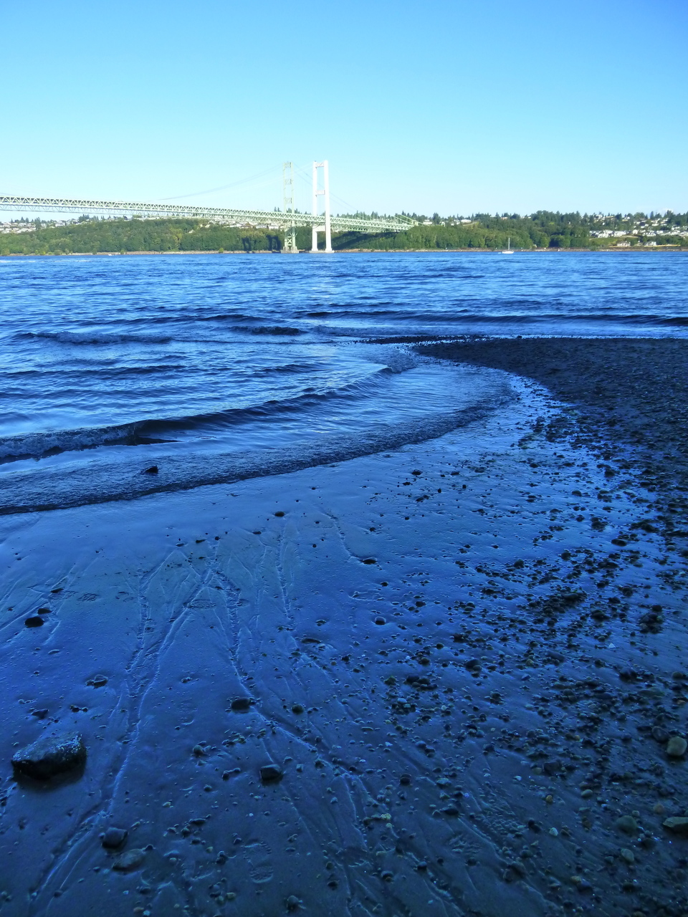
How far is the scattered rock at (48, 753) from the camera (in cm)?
218.4
